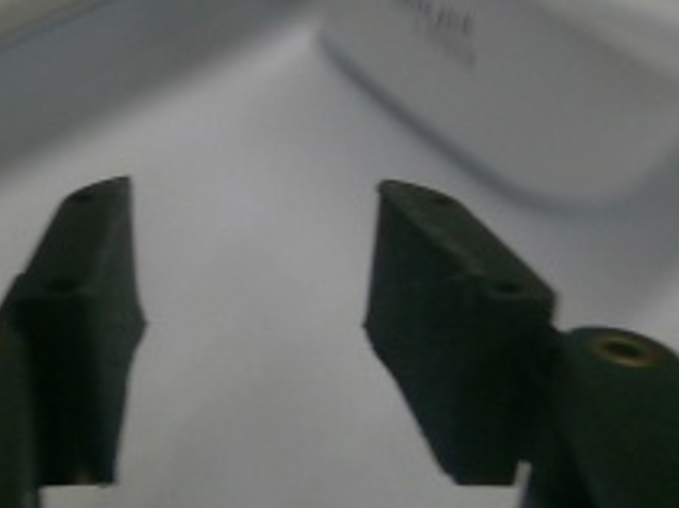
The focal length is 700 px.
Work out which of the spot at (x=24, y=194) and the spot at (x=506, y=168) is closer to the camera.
spot at (x=24, y=194)

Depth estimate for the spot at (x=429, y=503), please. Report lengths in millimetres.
146

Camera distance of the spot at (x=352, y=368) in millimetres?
159

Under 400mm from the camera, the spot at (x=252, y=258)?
yes

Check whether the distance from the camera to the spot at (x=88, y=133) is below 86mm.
no

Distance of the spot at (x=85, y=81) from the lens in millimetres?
194

